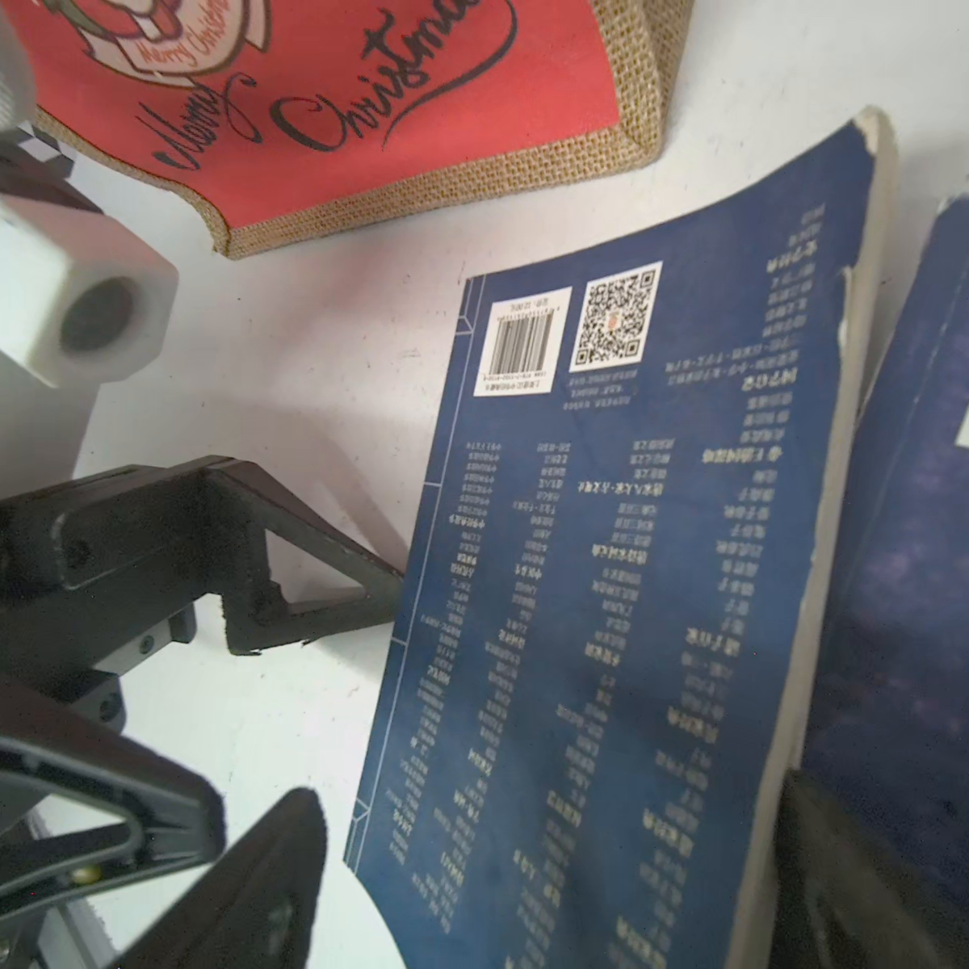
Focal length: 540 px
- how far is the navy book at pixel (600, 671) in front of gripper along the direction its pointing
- 2.5 cm more.
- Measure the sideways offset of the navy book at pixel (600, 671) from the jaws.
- My estimate is 1.9 cm to the right.
